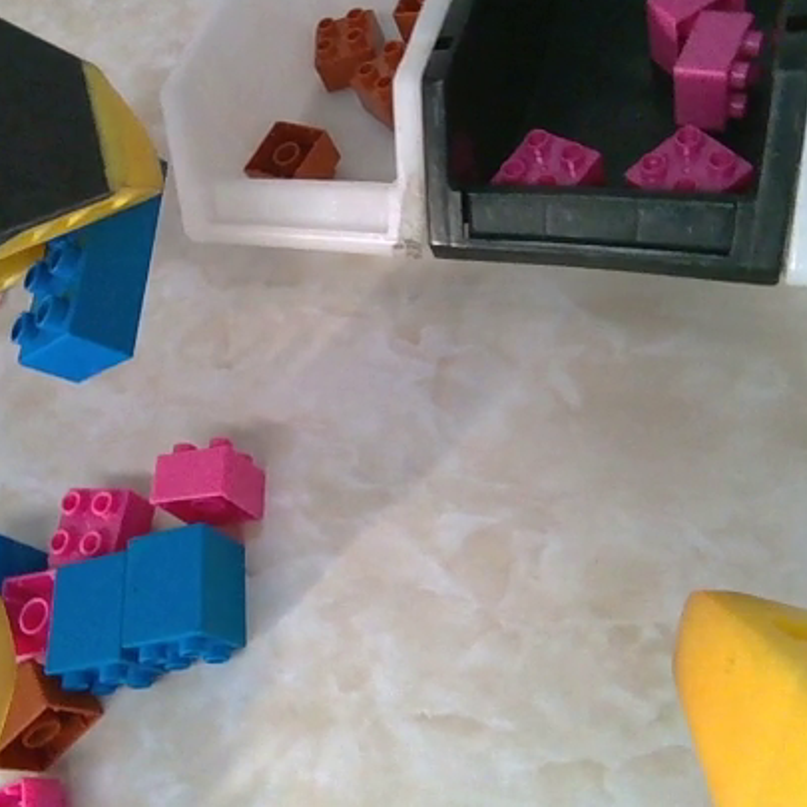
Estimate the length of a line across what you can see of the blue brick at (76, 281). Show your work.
True size ≈ 3.1 cm
Edge pixels: (30, 272), (143, 295)
Apparent size = √((143 − 30)² + (295 − 272)²) = 115 px
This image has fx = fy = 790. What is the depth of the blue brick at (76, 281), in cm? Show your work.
Depth = focal length × true size / apparent size = 790 × 3.1 / 115 = 21.3 cm
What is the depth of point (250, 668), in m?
0.279
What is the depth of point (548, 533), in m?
0.262
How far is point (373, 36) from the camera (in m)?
0.397
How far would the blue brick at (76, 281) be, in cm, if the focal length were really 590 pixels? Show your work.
Depth = focal length × true size / apparent size = 590 × 3.1 / 115 = 15.9 cm
